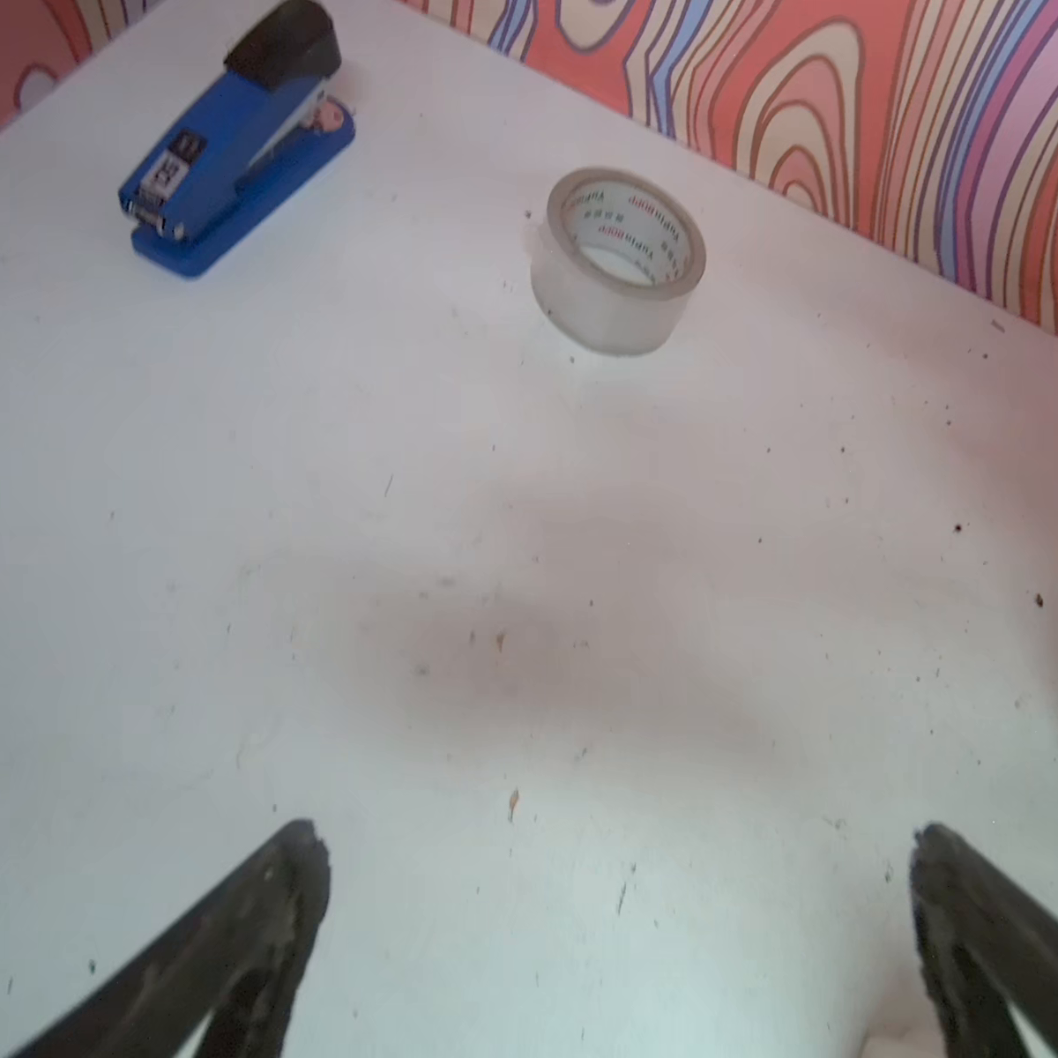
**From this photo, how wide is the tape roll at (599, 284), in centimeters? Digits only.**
8.7

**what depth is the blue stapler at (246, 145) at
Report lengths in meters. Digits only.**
0.290

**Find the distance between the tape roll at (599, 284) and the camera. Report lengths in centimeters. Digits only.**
31.7

